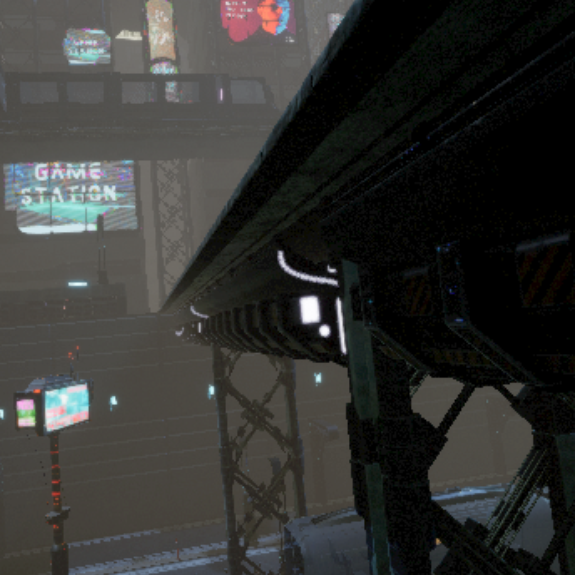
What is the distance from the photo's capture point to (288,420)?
19.9 m

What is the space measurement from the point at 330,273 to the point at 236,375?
25906 mm

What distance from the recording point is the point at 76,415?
18.8 meters

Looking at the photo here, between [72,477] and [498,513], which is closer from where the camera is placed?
[498,513]

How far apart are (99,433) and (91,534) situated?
5.40m

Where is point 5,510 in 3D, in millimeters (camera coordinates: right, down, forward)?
(-15331, 11996, 28425)

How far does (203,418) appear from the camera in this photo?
31.5 metres

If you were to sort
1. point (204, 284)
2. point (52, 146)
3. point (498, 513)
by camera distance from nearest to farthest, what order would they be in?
point (498, 513), point (204, 284), point (52, 146)

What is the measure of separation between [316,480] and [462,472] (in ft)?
32.6

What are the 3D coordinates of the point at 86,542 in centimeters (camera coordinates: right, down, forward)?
(-1106, 1376, 2895)

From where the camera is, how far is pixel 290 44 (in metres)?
44.8

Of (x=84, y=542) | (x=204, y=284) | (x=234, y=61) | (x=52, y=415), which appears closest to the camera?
(x=204, y=284)

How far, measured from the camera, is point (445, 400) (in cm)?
3573

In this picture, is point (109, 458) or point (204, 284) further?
point (109, 458)

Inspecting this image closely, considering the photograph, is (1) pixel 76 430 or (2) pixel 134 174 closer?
(1) pixel 76 430

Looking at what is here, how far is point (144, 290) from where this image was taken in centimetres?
4148

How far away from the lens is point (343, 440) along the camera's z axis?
33636 millimetres

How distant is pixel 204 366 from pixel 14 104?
19460 millimetres

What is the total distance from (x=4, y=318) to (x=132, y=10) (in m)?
41.7

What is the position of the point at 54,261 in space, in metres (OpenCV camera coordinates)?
(-18.09, -2.06, 39.89)

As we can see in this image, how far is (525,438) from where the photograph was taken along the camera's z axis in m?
37.2

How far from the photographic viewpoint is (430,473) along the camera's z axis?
35.2m

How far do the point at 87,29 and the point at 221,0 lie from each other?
37.2ft
